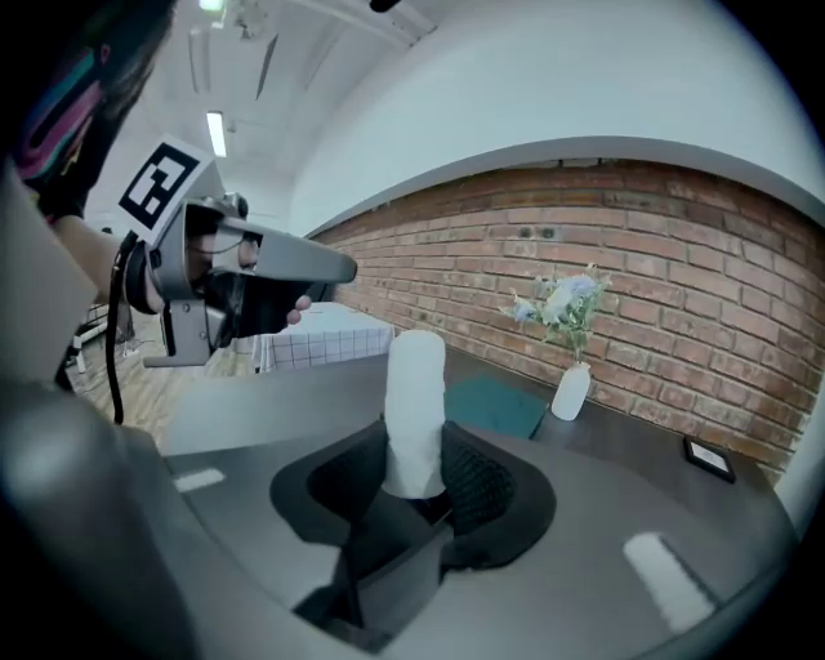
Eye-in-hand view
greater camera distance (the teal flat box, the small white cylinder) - the teal flat box
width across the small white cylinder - 1.3 inches
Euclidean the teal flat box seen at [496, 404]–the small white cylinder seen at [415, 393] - 8.9 inches
